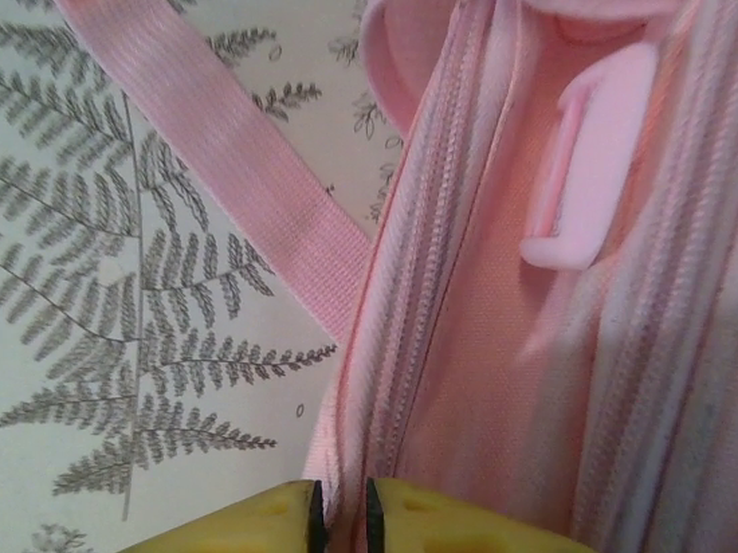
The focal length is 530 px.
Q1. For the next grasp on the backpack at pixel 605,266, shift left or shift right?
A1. Hmm, right.

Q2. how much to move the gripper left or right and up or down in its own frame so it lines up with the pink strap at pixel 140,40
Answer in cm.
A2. It's 5.2 centimeters to the left and 7.7 centimeters up.

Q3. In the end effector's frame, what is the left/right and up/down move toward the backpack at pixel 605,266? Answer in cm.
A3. In the tool frame, pointing the fingers straight at the backpack at pixel 605,266 calls for a shift of 4.8 centimeters to the right and 3.8 centimeters up.

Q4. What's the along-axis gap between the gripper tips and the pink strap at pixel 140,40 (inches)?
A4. About 3.2 inches along the axis.

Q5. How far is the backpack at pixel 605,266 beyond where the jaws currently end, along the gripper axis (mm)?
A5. Roughly 20 millimeters.

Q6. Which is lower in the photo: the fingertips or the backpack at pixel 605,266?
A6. In the photo, the fingertips appear lower than the backpack at pixel 605,266.

